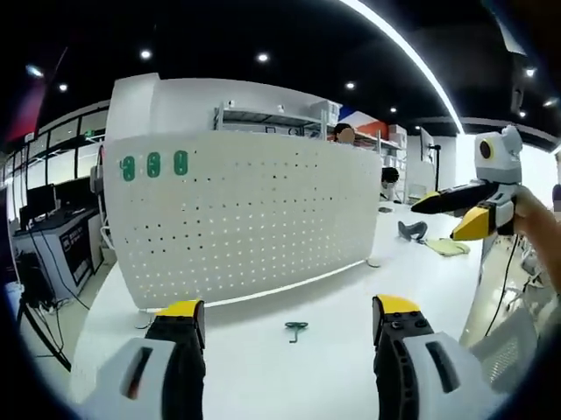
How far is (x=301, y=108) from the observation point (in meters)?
2.942

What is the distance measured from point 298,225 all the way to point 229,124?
257.0 cm

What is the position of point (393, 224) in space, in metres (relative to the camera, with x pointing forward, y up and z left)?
(1.014, -0.065, -0.672)

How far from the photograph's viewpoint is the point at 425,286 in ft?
1.309

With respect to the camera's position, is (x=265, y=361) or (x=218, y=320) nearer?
(x=265, y=361)

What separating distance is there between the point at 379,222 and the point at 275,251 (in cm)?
88.7

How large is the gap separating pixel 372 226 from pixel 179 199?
0.550 meters

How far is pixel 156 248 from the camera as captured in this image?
28.6 cm

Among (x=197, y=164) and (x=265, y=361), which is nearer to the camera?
(x=265, y=361)

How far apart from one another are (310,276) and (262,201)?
9.93 inches

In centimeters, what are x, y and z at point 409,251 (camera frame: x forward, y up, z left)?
(64.3, -15.9, -52.6)

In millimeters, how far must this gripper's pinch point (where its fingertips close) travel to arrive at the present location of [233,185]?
252

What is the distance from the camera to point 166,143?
25.7 cm

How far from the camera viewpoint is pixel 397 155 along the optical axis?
4020mm

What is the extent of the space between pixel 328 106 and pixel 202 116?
192.8cm

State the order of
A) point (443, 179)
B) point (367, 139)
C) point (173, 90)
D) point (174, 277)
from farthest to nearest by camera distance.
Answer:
1. point (443, 179)
2. point (367, 139)
3. point (173, 90)
4. point (174, 277)

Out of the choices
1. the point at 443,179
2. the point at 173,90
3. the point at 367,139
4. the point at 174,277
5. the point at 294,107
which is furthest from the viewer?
the point at 443,179

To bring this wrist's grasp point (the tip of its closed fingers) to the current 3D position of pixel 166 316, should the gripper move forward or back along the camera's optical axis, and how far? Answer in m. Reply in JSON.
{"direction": "back", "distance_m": 0.054}

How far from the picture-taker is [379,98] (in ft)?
9.995

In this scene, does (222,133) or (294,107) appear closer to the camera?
(222,133)

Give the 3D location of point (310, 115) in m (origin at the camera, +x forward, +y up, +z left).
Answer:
(2.825, 1.675, -0.434)

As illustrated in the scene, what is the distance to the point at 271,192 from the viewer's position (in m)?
0.373

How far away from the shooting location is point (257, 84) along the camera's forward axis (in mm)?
2474

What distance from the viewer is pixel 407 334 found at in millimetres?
62

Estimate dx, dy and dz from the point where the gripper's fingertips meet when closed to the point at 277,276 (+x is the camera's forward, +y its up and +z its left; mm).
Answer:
(303, -99, 16)

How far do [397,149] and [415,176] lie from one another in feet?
4.076

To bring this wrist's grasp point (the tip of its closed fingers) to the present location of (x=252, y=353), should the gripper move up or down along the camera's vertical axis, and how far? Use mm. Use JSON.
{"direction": "down", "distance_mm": 192}
